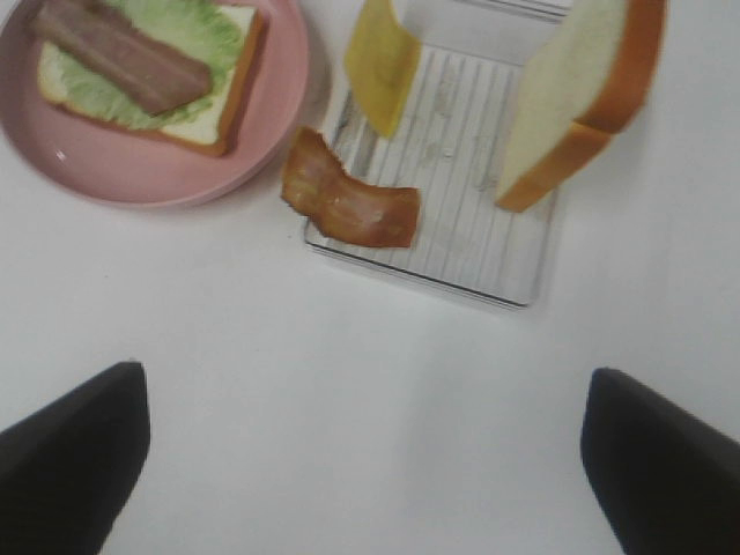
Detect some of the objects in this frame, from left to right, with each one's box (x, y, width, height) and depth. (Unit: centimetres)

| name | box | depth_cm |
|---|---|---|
| pink plate | [0, 0, 309, 207] | 37.7 |
| brown bacon strip | [32, 0, 180, 114] | 36.5 |
| bread slice | [37, 5, 227, 151] | 36.1 |
| green lettuce leaf | [60, 0, 184, 130] | 37.8 |
| brown bacon strip | [282, 127, 139, 120] | 34.0 |
| metal wire rack tray | [305, 0, 259, 308] | 38.4 |
| yellow cheese slice | [345, 0, 76, 138] | 36.3 |
| bread slice | [495, 0, 172, 212] | 26.9 |

